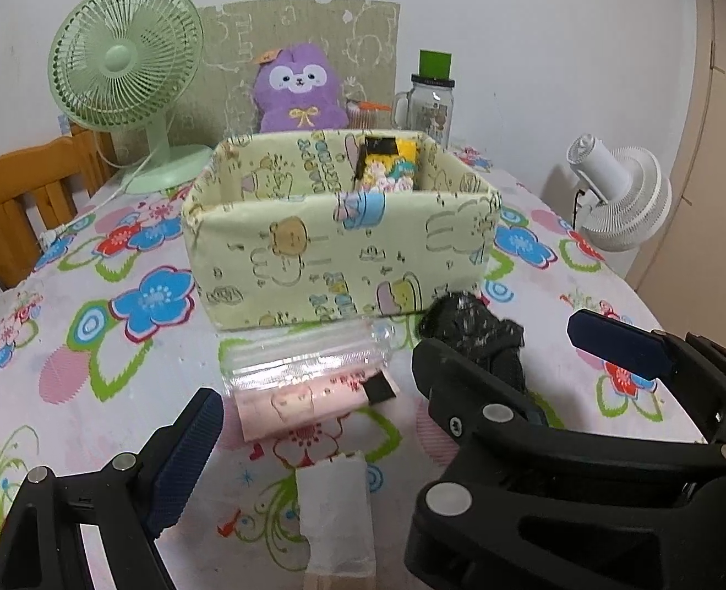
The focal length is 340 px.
Operator: Which one is closer to the lens, the pink pouch at 305,388 or the yellow snack packet at 388,164, in this image? Tell me briefly.
Robot: The pink pouch is nearer the lens.
Operator: What depth does the camera see the yellow-green cartoon-print fabric box at 336,269 at? No need to be exact. Tell me briefly.
Robot: Maybe 0.20 meters.
Operator: What's the z-distance of the white fan at 622,197 from the camera? No need to be exact. Tell me briefly.
Robot: Estimated at 0.58 meters.
